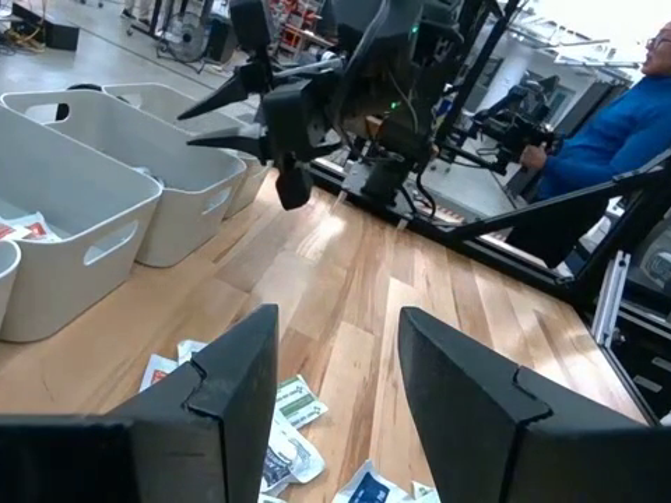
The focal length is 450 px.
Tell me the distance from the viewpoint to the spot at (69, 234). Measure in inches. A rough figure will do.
~15 inches

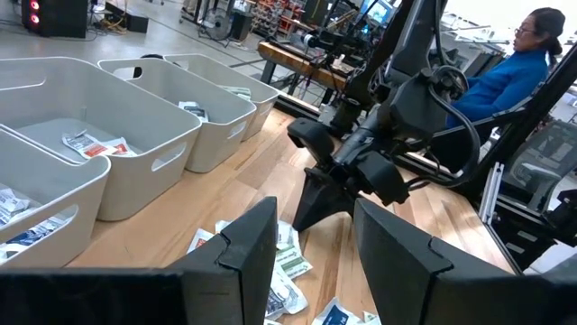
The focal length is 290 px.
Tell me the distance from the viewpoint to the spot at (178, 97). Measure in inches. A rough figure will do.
~20 inches

